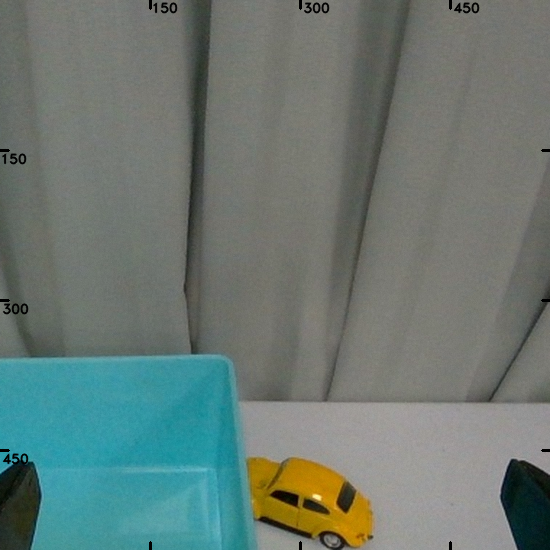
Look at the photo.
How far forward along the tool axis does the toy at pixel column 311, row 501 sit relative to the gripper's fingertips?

20.5 cm

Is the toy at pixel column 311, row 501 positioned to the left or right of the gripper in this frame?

right

